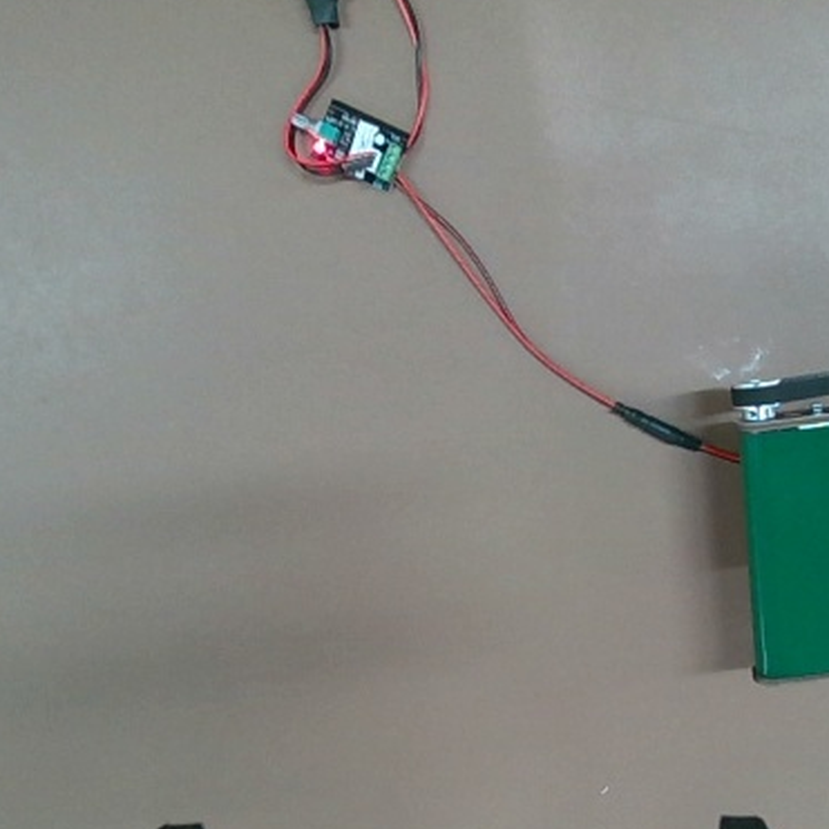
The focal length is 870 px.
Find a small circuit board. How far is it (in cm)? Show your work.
Location: (354, 135)
Opposite edges: (318, 126), (399, 164)
Apparent span = √((399 - 318)² + (164 - 126)²) = 89 px
Real span ≈ 5.1 cm
Distance = focal length × real span / apparent span = 870 × 5.1 / 89 = 49.9 cm
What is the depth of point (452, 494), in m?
0.556
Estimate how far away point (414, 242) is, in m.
0.521
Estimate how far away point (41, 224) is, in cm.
51.5
